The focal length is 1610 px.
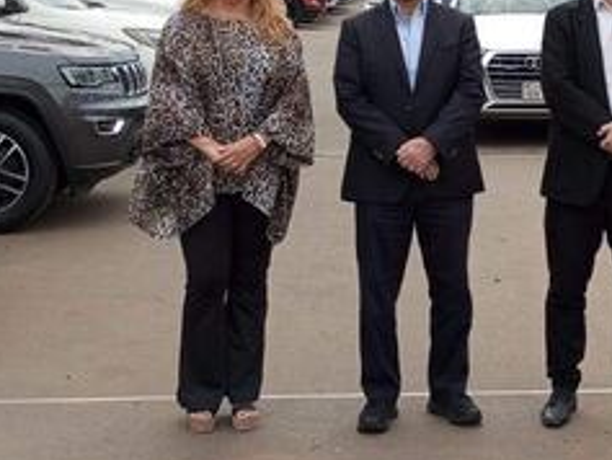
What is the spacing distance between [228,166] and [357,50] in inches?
23.5

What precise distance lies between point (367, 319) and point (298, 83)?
844mm

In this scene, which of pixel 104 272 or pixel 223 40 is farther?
pixel 104 272

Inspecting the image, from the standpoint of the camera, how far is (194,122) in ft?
17.8

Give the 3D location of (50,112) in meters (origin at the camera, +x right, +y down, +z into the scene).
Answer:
(-1.43, -0.67, 9.36)

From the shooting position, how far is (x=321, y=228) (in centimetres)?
954

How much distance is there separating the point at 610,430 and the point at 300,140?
146 cm

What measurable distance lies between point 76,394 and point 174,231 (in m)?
1.01

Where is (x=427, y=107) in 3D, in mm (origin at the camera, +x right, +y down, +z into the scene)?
(410, -416, 5467)

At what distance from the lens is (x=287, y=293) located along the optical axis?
7.82 meters

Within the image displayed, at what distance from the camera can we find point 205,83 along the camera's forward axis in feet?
17.9

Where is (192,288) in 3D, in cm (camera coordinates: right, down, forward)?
(-38, 19, 560)

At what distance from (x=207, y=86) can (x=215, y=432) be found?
3.90 feet

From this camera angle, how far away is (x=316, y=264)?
27.9 ft

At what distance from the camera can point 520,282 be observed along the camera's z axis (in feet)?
26.1

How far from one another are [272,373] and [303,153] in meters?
1.20

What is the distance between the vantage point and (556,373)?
5.66 metres

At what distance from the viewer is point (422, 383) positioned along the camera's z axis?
6.19 m

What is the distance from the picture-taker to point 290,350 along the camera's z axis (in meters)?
6.76

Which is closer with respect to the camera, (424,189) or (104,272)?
(424,189)
